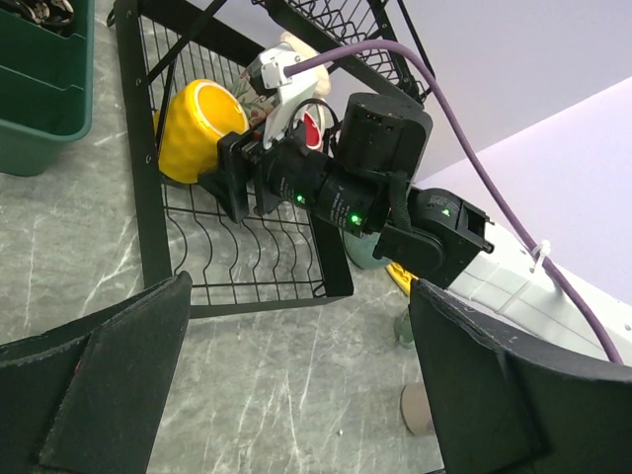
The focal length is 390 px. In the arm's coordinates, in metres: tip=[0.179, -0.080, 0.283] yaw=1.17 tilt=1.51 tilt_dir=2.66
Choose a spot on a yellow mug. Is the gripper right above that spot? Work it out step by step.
Yellow mug: at (204, 113)
Where the gripper would land: (45, 387)
Offset right in the image ≈ 0.019 m
Offset up in the image ≈ 0.253 m
Image right, in the arm's axes = (cos(yaw), sin(yaw)) = (cos(1.17), sin(1.17)) = (0.390, 0.921)
Image up, in the arm's axes = (-sin(yaw), cos(yaw)) = (-0.921, 0.390)
Move = offset right * image right + offset up * image up = 0.019 * (0.390, 0.921) + 0.253 * (-0.921, 0.390) = (-0.226, 0.116) m
Target = tip + move = (0.179, -0.080) + (-0.226, 0.116) = (-0.047, 0.036) m
Distance to move = sqrt((-0.226)^2 + 0.116^2) = 0.254 m
Lined up (within 0.02 m)? 0.254 >= 0.02, so no
